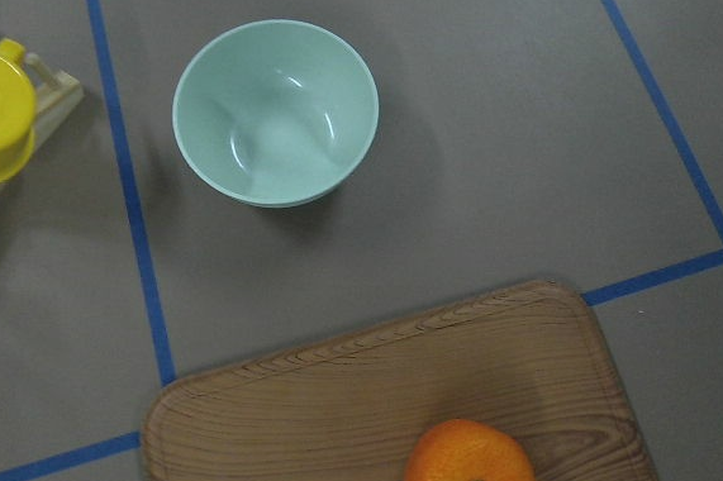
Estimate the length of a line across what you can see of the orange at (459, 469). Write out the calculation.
True size ≈ 6.9 cm
Edges: (405, 469), (532, 469)
Apparent size = 532 - 405 = 127 px
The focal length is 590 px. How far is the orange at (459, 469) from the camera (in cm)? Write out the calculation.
Distance from the camera = focal length · true size / apparent size = 590 · 6.9 / 127 = 32.1 cm
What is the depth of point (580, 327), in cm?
39.0
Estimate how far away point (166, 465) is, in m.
0.362
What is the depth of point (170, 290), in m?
0.407
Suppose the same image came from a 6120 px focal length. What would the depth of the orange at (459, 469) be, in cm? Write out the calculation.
Distance from the camera = focal length · true size / apparent size = 6120 · 6.9 / 127 = 332.5 cm
